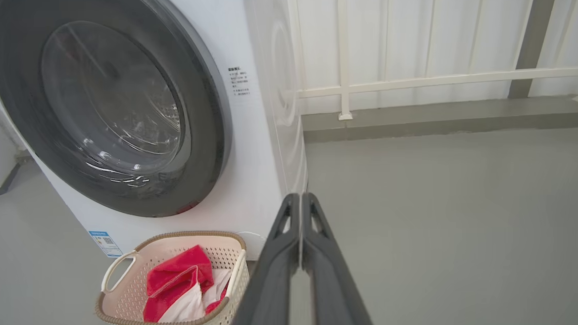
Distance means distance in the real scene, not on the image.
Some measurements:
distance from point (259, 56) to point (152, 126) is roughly 11.4 inches
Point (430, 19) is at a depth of 46.5 inches.
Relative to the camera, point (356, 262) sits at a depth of 24.5 inches.
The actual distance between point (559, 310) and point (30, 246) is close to 62.3 inches.
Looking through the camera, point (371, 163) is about 42.3 inches away.
